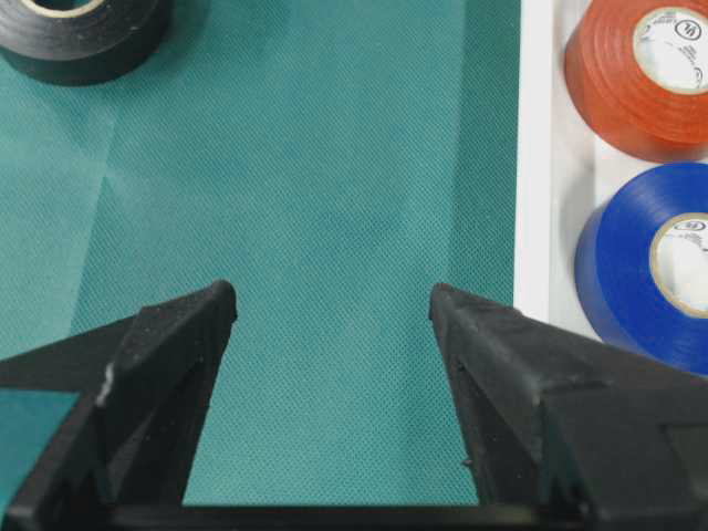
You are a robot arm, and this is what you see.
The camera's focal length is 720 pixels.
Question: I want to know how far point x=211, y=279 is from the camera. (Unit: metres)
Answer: I'd estimate 0.25 m.

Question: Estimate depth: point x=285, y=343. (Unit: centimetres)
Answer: The depth is 25 cm.

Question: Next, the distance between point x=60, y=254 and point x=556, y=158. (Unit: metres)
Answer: Around 0.18 m, point to point.

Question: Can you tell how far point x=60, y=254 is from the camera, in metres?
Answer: The camera is 0.25 m from point x=60, y=254.

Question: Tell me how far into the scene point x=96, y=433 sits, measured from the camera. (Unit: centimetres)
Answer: That's 9 cm.

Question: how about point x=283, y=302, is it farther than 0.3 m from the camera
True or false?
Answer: False.

